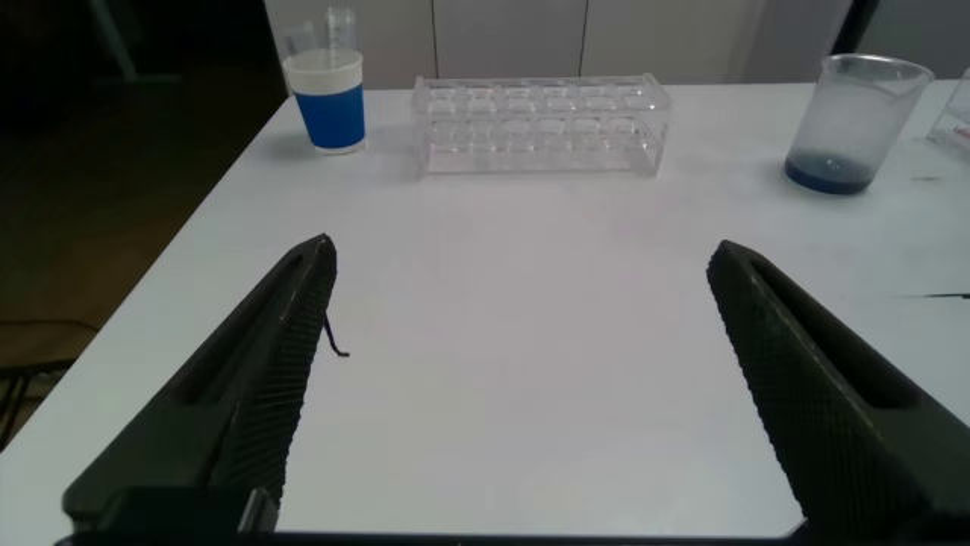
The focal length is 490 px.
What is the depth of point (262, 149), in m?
0.537
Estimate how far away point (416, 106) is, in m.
0.454
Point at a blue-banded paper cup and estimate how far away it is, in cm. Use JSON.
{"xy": [325, 70], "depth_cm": 46.6}
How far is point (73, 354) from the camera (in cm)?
130.4
